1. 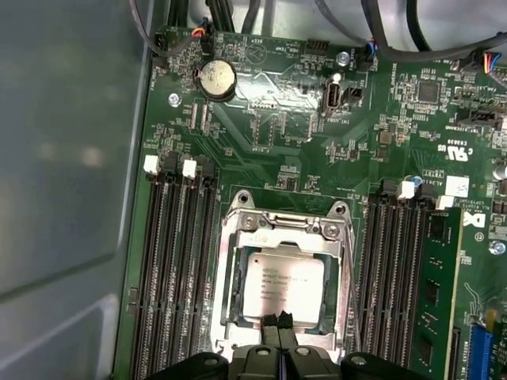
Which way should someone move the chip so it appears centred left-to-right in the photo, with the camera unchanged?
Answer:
Left
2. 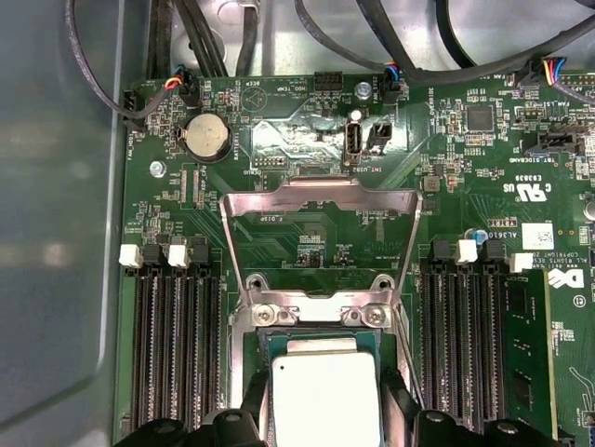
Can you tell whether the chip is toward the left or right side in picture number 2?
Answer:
Right
